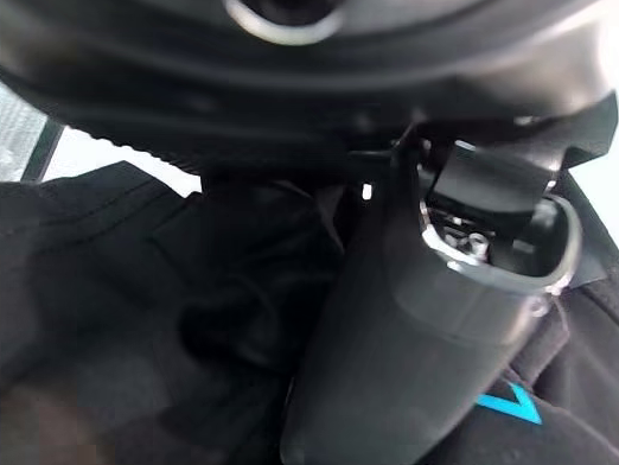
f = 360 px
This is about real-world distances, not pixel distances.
- The spot at pixel <146, 411> to the spot at pixel <393, 352>, how far?
- 5.7 cm.
- Give me the direct distance from the spot at pixel <391, 422> to the spot at pixel <549, 223>.
- 4.5 cm.
- Give me the direct distance from the spot at pixel <454, 360> to the spot at pixel <202, 424>.
- 5.7 cm.
- Where along the depth axis is the spot at pixel <549, 223>, counting from the camera?
- 6.1 cm.
- Compute the depth of the spot at pixel <393, 352> in camera coordinates.
- 6.0 cm.
